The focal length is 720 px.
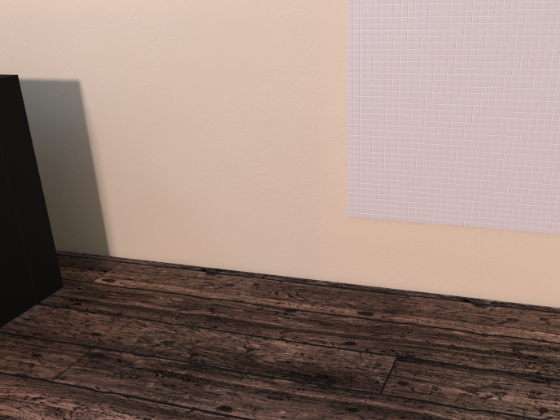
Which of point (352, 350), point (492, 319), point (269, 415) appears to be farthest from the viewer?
point (492, 319)

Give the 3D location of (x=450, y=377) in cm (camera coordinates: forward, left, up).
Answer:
(197, -48, -47)

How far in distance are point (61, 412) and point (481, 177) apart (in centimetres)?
142

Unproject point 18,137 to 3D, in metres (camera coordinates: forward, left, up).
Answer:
(2.39, 0.85, 0.23)

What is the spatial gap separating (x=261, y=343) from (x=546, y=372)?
0.83 meters

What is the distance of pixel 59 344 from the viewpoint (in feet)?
7.37

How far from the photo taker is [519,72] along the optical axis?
2.12 metres

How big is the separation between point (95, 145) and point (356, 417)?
1511mm

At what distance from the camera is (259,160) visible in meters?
2.53

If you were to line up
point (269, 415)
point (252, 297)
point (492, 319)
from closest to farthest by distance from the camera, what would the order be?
point (269, 415) → point (492, 319) → point (252, 297)

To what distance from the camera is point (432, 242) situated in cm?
241

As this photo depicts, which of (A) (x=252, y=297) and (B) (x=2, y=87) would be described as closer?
(B) (x=2, y=87)

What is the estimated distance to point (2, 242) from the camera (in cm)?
235

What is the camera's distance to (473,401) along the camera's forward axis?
186 cm

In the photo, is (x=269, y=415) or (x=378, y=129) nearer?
(x=269, y=415)

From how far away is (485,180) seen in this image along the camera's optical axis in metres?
2.27

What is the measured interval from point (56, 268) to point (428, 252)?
4.36 ft

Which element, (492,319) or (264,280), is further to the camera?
(264,280)

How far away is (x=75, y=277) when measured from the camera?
9.03 feet

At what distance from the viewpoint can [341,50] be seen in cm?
229

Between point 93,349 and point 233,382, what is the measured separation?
50 centimetres

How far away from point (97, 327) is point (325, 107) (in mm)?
1035

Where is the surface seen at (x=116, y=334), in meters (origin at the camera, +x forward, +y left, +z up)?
(2.29, 0.52, -0.40)
